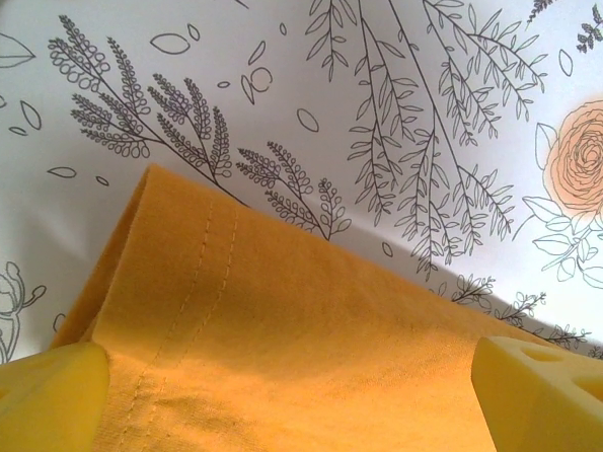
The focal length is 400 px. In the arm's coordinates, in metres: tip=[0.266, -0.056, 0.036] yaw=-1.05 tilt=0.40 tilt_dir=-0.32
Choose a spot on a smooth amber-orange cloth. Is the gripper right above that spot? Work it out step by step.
Smooth amber-orange cloth: at (254, 340)
Where the gripper would land: (288, 355)
Error right in the picture ≈ -0.008 m
Error up in the picture ≈ 0.006 m
Picture right, in the arm's axes = (cos(yaw), sin(yaw)) = (cos(-1.05), sin(-1.05)) = (0.498, -0.867)
Picture up, in the arm's axes = (-sin(yaw), cos(yaw)) = (0.867, 0.498)
Move = error right · picture right + error up · picture up = -0.008 · (0.498, -0.867) + 0.006 · (0.867, 0.498) = (0.001, 0.010) m
New position = tip + move = (0.266, -0.056) + (0.001, 0.010) = (0.267, -0.046) m
Length of the move = √(0.001² + 0.010²) = 0.010 m
Lined up (within 0.02 m)? 0.010 < 0.02, so yes
